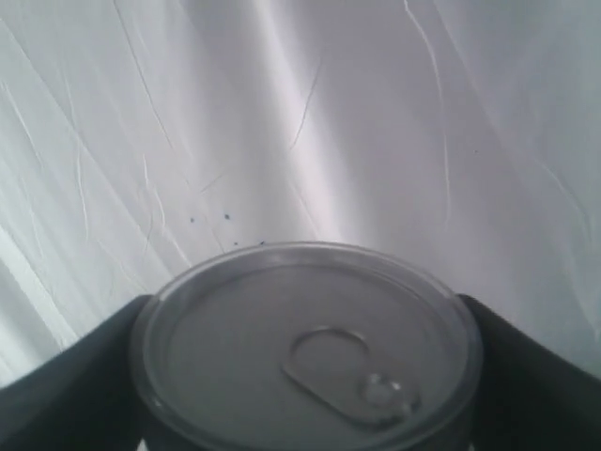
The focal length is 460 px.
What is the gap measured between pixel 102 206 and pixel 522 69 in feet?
1.911

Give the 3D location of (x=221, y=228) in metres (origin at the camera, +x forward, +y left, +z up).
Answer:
(0.639, 0.108, -0.031)

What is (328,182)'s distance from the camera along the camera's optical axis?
55.1 centimetres

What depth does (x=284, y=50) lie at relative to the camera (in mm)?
508

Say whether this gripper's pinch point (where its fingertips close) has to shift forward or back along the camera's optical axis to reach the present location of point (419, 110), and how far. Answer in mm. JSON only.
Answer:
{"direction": "forward", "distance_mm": 359}

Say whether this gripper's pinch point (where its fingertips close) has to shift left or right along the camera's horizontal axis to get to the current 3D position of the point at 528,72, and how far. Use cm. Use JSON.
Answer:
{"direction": "right", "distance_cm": 21.2}

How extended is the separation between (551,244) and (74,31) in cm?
61.3

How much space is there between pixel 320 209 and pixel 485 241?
19.0cm

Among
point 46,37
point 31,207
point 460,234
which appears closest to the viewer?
point 460,234

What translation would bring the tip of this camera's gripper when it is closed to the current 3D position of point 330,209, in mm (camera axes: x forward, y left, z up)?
(445, -38, 27)

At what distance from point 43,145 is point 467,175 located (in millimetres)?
591

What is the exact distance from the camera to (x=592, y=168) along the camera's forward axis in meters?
0.440

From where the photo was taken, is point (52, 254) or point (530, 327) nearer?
point (530, 327)

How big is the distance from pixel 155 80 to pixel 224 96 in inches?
3.79

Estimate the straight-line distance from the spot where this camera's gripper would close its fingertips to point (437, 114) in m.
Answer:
0.401

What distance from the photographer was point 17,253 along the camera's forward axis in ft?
2.678

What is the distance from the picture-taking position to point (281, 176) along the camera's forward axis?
573 millimetres

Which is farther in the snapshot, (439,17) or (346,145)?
(346,145)

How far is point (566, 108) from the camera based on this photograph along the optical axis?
1.412 ft

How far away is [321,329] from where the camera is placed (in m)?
0.095

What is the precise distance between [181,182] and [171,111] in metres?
0.097

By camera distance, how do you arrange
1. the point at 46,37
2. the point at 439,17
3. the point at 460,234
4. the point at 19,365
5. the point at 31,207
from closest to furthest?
the point at 439,17 < the point at 460,234 < the point at 46,37 < the point at 31,207 < the point at 19,365

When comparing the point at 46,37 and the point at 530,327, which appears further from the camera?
the point at 46,37

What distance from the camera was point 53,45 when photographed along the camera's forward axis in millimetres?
612

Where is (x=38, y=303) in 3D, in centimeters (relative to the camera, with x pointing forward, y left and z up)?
(85.8, 48.0, -17.8)

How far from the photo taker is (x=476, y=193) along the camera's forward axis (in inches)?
19.21

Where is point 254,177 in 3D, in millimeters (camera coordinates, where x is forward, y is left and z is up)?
(587, 57, 37)
